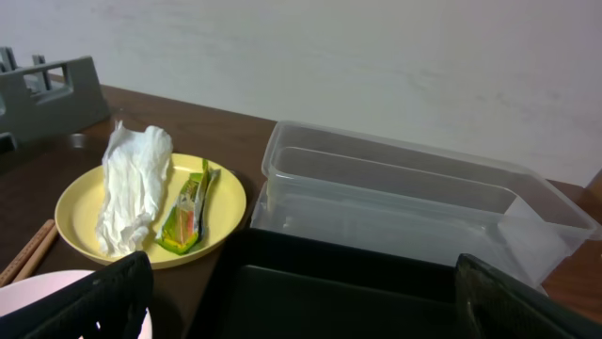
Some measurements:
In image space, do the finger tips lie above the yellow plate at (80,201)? No.
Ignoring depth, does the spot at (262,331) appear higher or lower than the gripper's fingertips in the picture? Lower.
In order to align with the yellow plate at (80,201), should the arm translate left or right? Left.
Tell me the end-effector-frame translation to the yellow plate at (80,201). Left by 231 millimetres, down by 94 millimetres, forward by 202 millimetres.
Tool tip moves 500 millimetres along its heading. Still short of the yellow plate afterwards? No.
